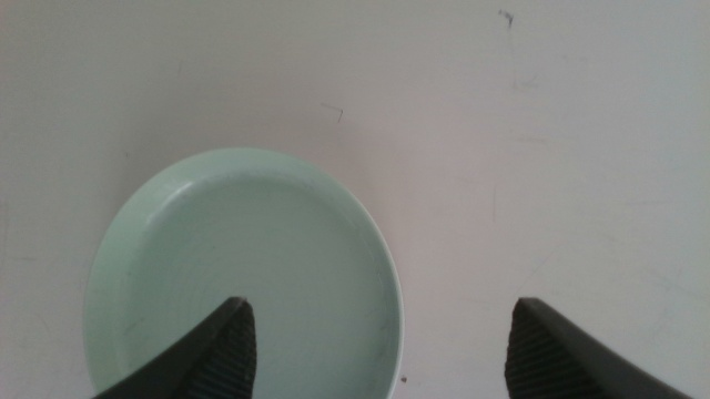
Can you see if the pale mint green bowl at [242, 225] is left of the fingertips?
Yes
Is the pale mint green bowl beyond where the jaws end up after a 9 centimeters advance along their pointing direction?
Yes
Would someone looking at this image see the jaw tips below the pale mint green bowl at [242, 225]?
Yes
